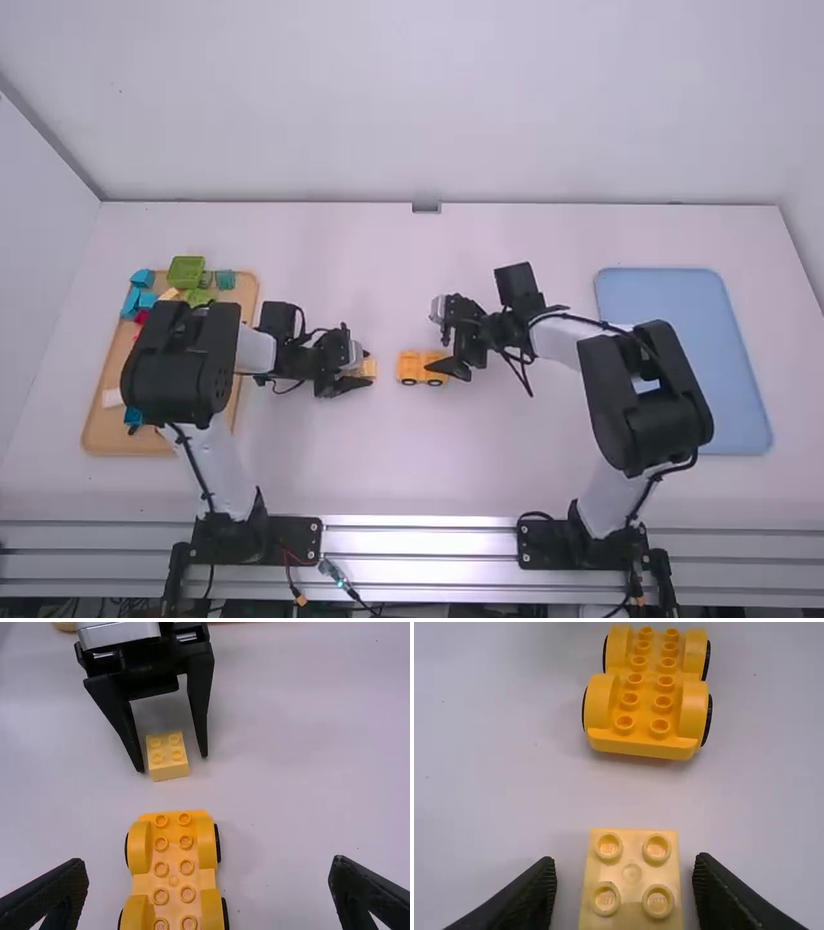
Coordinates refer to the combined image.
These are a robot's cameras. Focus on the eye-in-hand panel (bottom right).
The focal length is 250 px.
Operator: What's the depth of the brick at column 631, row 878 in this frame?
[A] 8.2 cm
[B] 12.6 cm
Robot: A
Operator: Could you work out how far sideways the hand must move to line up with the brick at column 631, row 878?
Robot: Right: 0.2 cm.
